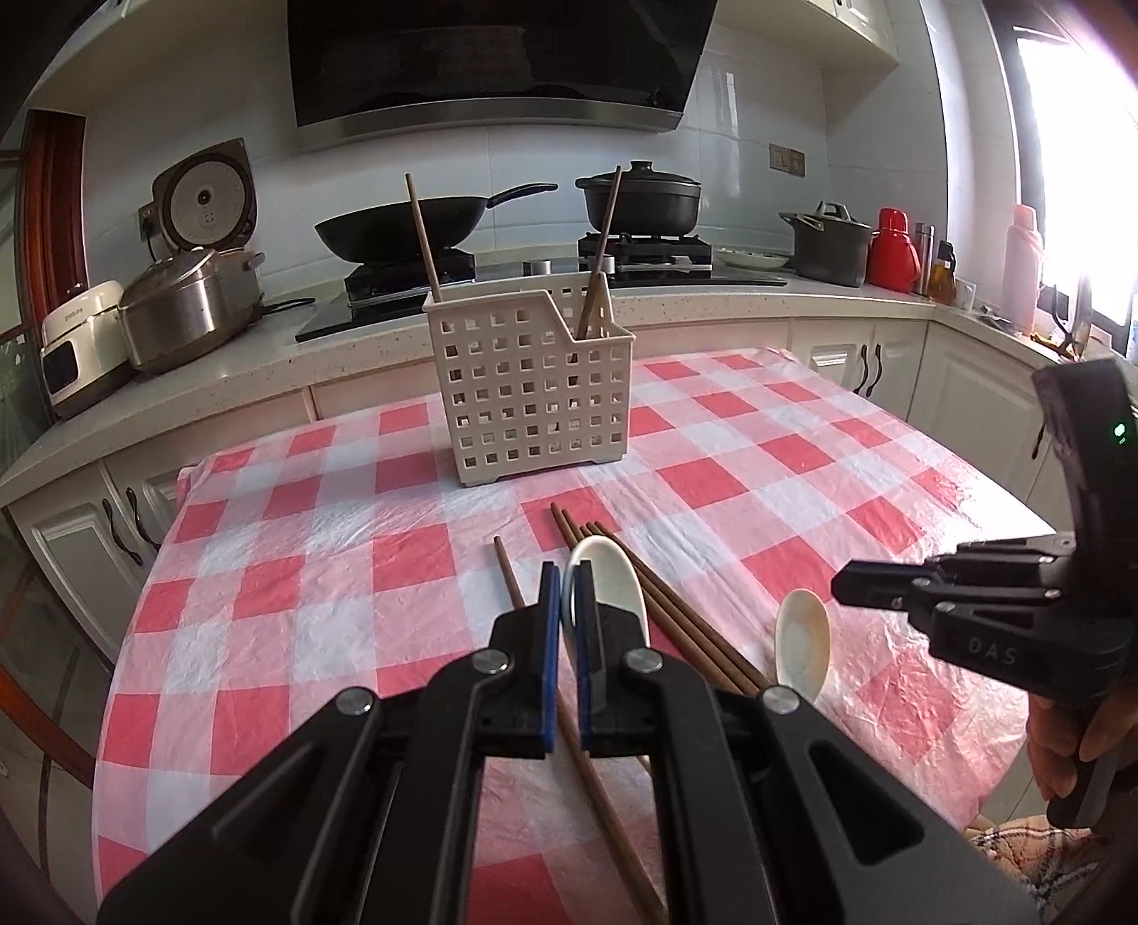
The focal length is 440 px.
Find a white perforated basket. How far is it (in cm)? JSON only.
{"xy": [530, 398], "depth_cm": 32.0}
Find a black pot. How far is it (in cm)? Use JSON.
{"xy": [641, 199], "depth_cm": 67.0}
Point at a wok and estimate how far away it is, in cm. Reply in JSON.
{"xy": [399, 231], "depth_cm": 56.2}
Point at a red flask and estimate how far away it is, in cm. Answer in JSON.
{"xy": [893, 249], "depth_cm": 82.6}
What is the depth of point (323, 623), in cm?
22.7
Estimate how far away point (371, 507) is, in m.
0.328
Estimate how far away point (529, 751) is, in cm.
6.7
